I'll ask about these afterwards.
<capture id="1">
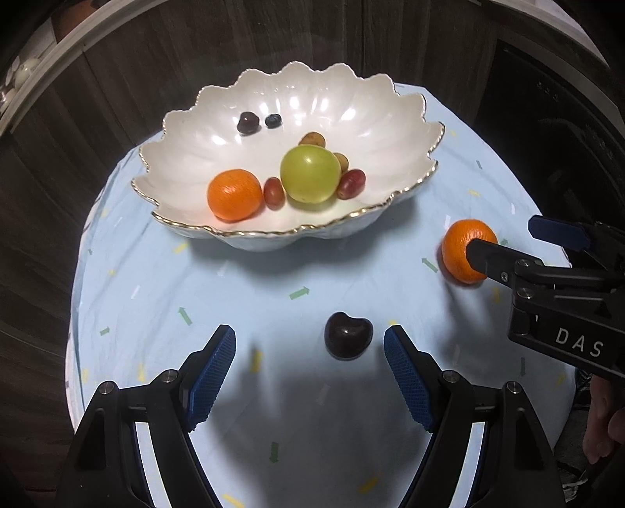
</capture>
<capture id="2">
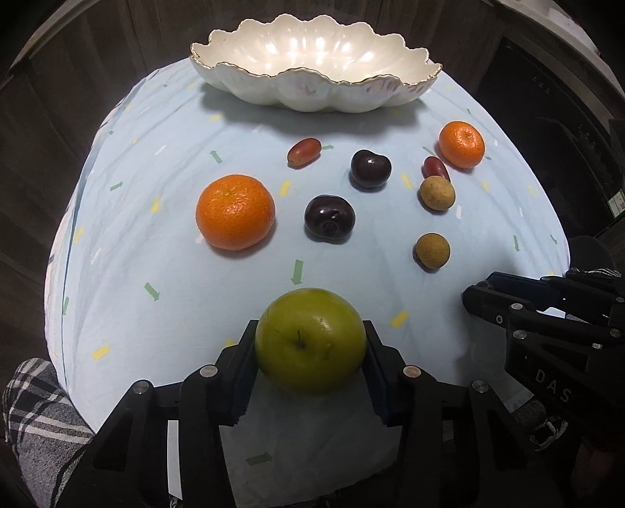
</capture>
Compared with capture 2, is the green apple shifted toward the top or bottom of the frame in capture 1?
top
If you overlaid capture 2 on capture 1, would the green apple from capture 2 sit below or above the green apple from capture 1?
below
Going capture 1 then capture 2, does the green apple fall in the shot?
yes
